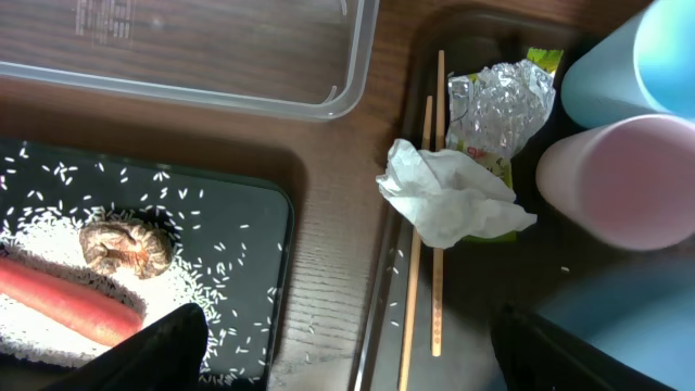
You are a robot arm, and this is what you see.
[request] In the camera's view, which way, right or left, should the light blue cup located at (631,79) be pushed to move it toward the gripper?
[reply] left
[request] To open up the sideways distance to the pink cup located at (616,172), should the arm shift right or left as seen by the wrist camera?
[reply] left
